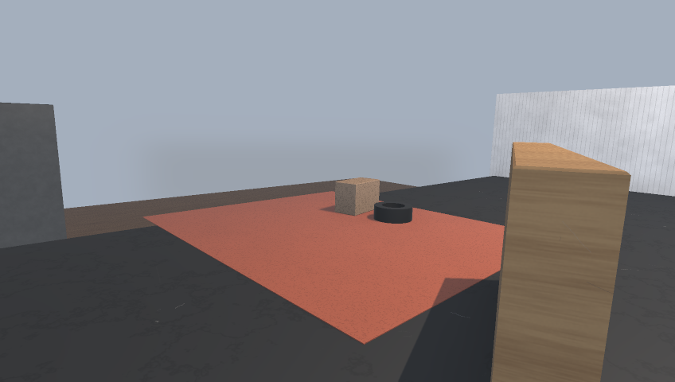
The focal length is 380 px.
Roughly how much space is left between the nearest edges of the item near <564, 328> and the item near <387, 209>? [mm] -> 190 mm
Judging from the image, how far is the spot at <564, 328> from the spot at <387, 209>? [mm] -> 394 mm
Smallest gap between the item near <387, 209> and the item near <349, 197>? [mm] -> 22 mm
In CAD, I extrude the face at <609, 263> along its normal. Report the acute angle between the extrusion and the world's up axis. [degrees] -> 90°
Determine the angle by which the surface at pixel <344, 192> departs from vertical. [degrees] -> 0°
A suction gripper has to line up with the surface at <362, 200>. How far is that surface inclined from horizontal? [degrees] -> 90°
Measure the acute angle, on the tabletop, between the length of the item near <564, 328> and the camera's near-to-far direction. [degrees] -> 24°
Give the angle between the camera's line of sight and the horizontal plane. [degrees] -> 10°
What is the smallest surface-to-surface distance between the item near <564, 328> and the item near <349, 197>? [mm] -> 246 mm
